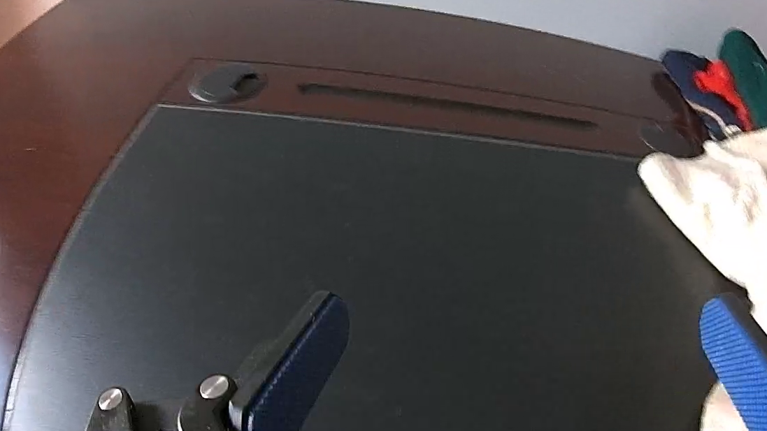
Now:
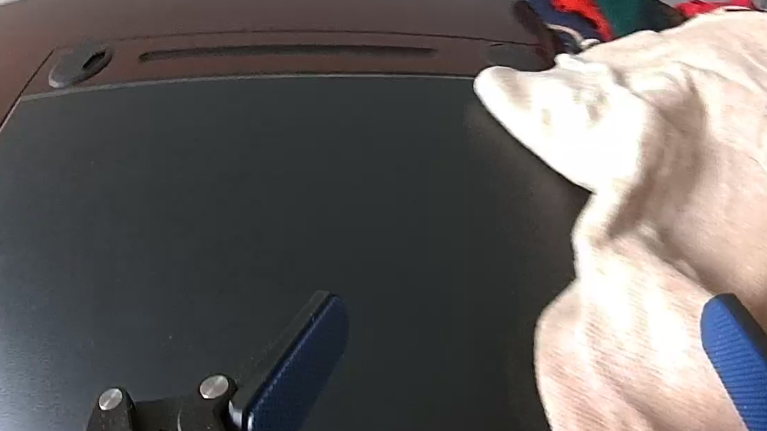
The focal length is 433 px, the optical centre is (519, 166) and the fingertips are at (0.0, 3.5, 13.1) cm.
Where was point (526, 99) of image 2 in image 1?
[688, 192]
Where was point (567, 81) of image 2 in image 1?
[724, 177]
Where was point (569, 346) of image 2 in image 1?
[735, 428]
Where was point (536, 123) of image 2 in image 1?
[698, 217]
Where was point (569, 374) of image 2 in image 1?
out of view
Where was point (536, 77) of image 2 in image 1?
[694, 167]
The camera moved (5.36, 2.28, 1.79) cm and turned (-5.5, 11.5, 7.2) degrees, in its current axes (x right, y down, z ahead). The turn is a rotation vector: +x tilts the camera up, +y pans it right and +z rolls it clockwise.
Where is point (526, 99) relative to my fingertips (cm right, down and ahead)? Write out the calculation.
Match in image 1: (688, 192)
Lens distortion: too large to triangulate
Depth ≈ 29.3 cm
Right of the camera = (x - centre x) × depth / focal length = (526 - 519) × 29.3 / 433 = 0.5 cm
Down from the camera = (y - centre y) × depth / focal length = (99 - 166) × 29.3 / 433 = -4.5 cm
From the fingertips = (right, down, depth) - fingertips = (0.5, -4.5, 29.3) - (0.0, 3.5, 13.1) = (0.5, -8.0, 16.2) cm
Would the fingertips close on that exact spot? no
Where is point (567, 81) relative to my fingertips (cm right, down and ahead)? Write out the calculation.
Match in image 1: (724, 177)
Lens distortion: too large to triangulate
Depth ≈ 30.4 cm
Right of the camera = (x - centre x) × depth / focal length = (567 - 519) × 30.4 / 433 = 3.4 cm
Down from the camera = (y - centre y) × depth / focal length = (81 - 166) × 30.4 / 433 = -6.0 cm
From the fingertips = (right, down, depth) - fingertips = (3.4, -6.0, 30.4) - (0.0, 3.5, 13.1) = (3.4, -9.5, 17.3) cm
Would the fingertips close on that exact spot? no
